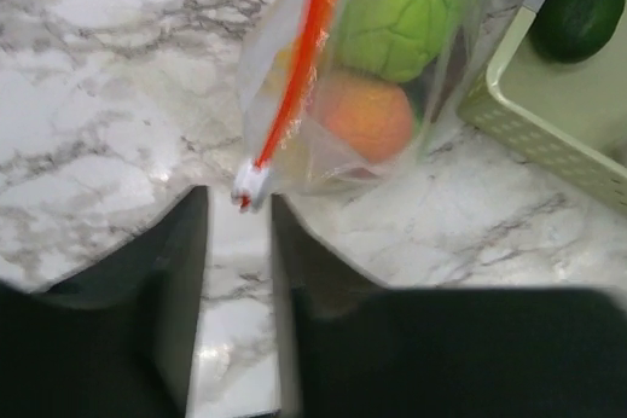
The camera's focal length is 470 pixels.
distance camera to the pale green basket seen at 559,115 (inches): 14.7
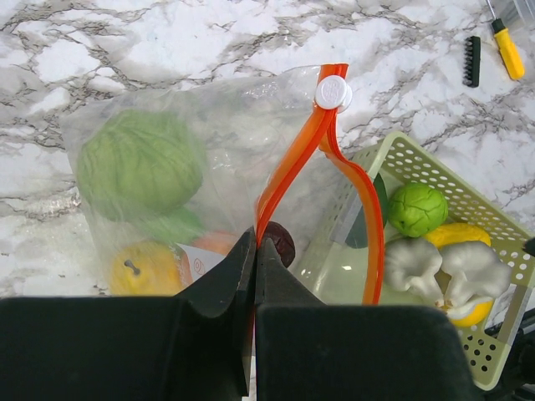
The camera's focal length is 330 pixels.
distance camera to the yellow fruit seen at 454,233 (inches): 17.2
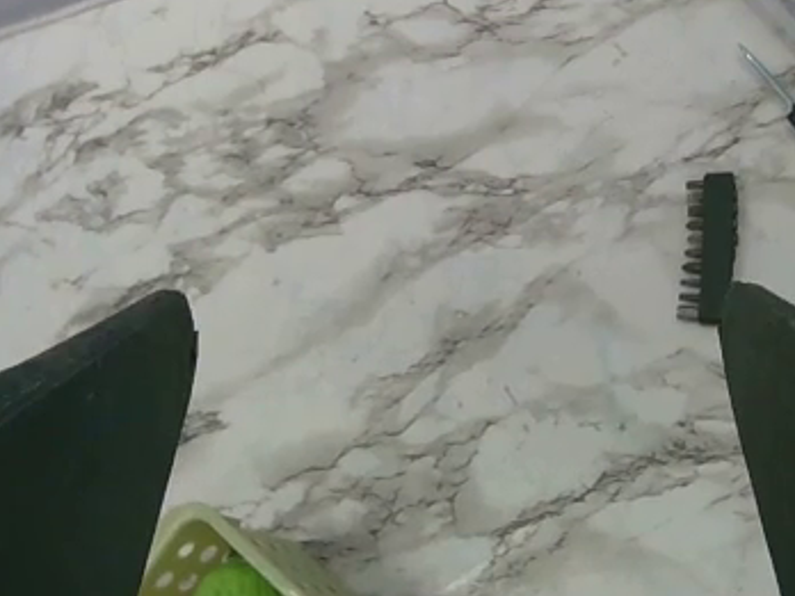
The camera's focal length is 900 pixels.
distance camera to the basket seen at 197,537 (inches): 15.1
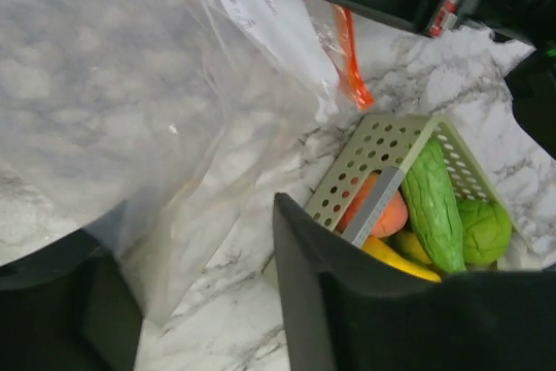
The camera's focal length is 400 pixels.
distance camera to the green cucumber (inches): 13.6
